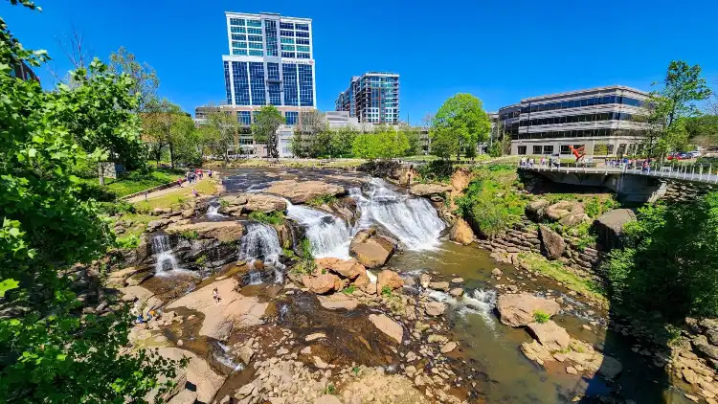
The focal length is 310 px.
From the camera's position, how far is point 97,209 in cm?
611

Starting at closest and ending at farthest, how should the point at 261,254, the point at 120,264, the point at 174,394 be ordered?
the point at 174,394, the point at 120,264, the point at 261,254

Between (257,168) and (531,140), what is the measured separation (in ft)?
219

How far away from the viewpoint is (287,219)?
2828 centimetres

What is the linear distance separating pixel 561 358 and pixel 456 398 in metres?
6.05

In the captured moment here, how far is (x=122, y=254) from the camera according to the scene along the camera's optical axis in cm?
2025

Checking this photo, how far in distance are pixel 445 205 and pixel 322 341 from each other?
27.6m

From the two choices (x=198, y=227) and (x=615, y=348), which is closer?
(x=615, y=348)

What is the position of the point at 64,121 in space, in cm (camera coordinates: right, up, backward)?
(-594, 163, -629)

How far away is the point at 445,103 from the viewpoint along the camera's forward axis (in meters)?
55.4

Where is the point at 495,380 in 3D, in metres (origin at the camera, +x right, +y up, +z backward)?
(6.06, -7.93, -13.82)

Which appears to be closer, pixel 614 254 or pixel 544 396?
pixel 544 396

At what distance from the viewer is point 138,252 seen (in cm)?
2088

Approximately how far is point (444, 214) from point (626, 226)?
58.7 feet

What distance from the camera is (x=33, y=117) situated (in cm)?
491

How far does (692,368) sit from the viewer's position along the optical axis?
14.0 meters

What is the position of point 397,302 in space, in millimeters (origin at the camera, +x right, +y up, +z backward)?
(2468, -6368, -19812)

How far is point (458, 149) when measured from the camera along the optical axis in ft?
163

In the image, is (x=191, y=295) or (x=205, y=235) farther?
(x=205, y=235)

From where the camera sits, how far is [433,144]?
52.5 meters

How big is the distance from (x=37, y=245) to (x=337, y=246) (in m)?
23.9

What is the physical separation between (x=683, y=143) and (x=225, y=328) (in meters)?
43.0

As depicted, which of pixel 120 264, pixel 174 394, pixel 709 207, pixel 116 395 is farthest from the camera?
pixel 120 264
